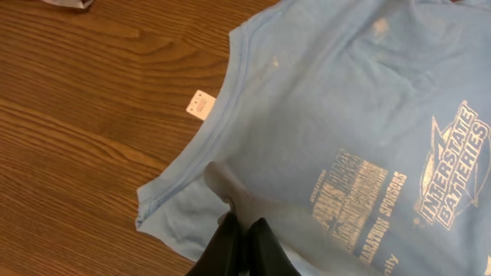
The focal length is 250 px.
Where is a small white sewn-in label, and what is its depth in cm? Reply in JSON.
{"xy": [200, 106], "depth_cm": 26.1}
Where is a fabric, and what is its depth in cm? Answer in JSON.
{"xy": [345, 129], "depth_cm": 25.0}
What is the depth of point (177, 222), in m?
0.251
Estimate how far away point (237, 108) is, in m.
0.258
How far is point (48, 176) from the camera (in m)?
0.263
